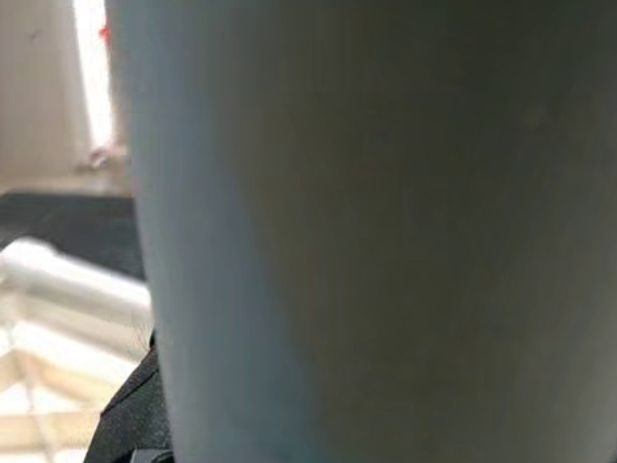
Relative to the camera, pixel (x=201, y=333) sits at a depth of 2 in.
Measured point to point, pixel (x=201, y=175) and pixel (x=478, y=113) are 1 in apart.
The distance separating pixel (x=299, y=108) and pixel (x=201, y=333) is roughly 1 in.
